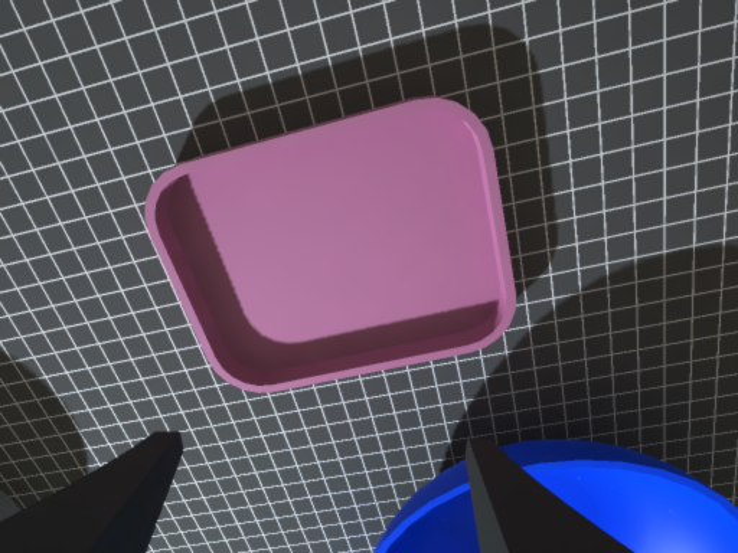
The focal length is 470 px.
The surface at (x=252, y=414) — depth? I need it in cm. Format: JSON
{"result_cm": 19.9}
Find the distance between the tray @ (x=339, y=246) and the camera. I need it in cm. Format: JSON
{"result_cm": 16.5}
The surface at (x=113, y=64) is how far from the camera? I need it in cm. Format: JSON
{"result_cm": 14.6}
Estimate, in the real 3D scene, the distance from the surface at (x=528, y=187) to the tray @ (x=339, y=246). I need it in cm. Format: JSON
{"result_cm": 6.7}
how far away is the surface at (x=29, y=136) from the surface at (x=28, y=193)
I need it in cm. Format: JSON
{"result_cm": 2.0}
